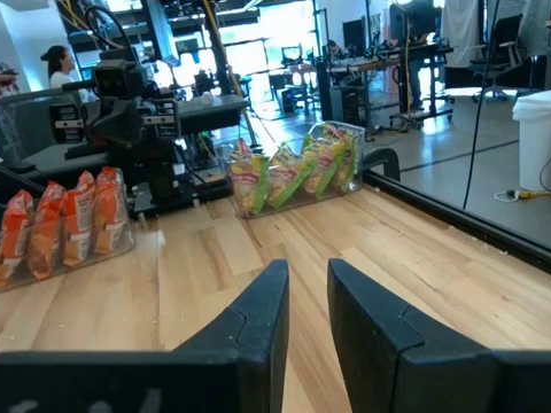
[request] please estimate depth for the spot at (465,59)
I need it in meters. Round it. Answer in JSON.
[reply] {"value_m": 4.4}
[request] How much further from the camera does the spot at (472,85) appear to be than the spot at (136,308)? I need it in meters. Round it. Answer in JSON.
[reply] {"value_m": 4.1}
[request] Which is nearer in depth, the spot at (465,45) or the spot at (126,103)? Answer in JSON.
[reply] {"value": "spot at (126,103)"}
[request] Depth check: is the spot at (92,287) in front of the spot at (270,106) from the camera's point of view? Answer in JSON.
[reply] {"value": true}
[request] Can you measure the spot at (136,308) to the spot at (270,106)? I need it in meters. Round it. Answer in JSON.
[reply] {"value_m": 4.7}
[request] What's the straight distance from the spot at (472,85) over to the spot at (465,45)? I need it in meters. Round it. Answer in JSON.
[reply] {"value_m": 0.5}
